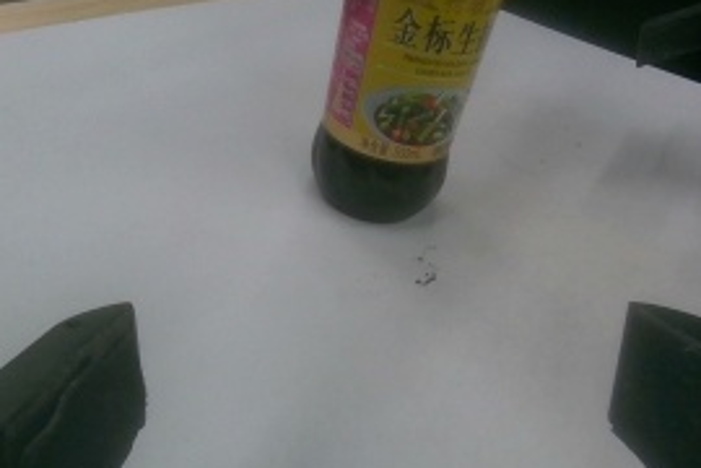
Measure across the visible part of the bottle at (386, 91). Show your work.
True size: about 5.6 cm
Endpoints: (329, 79), (461, 108)
Apparent size = sqrt((461 - 329)^2 + (108 - 79)^2) = 135 px
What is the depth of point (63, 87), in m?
0.310
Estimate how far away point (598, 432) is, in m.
0.202
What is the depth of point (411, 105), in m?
0.224
